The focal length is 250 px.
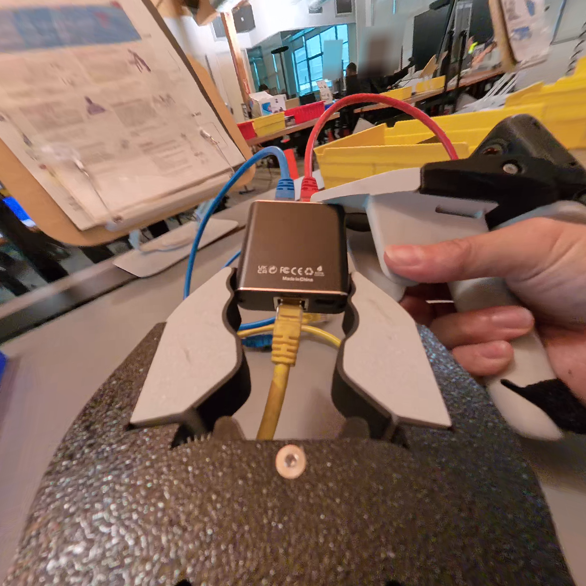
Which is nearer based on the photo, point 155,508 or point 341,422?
point 155,508

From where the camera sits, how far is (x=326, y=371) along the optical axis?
0.203 meters

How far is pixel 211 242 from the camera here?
48.1cm

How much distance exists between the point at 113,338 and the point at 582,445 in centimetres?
41.2

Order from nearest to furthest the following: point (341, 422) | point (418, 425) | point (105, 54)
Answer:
point (418, 425) → point (341, 422) → point (105, 54)

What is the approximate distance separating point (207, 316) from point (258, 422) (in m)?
0.124

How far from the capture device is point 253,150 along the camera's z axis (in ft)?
6.134

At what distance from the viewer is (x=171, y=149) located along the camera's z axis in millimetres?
386

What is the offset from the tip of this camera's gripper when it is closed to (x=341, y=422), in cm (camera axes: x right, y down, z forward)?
(3.3, 10.0, 2.6)

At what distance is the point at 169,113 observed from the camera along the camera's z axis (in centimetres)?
39.2

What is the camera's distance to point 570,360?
0.349 ft

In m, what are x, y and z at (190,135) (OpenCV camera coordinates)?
(-0.169, -0.260, 0.405)

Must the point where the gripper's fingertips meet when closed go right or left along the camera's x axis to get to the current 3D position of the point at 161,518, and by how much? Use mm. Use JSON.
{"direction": "left", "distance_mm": 22}

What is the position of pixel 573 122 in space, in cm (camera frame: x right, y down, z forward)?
(53.7, -32.6, 47.0)

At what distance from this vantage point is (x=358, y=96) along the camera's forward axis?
192 mm

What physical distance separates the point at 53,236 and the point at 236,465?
399mm

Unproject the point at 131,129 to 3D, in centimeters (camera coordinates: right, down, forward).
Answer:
(-23.7, -24.0, 36.0)

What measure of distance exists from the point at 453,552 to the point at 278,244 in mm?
110

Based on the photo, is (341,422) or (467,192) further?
(341,422)

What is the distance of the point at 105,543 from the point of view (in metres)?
0.039

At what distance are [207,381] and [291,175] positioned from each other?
3.551 metres

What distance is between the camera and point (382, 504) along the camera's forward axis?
0.043 metres

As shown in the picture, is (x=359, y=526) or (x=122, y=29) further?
(x=122, y=29)

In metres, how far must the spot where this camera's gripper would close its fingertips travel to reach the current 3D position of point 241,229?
0.399

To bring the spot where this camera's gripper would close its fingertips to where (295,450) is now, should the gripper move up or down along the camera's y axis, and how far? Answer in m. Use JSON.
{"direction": "down", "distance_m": 0.044}

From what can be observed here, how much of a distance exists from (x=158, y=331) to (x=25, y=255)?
787 mm

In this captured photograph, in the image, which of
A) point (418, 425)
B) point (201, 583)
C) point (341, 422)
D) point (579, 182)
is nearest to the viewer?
point (201, 583)
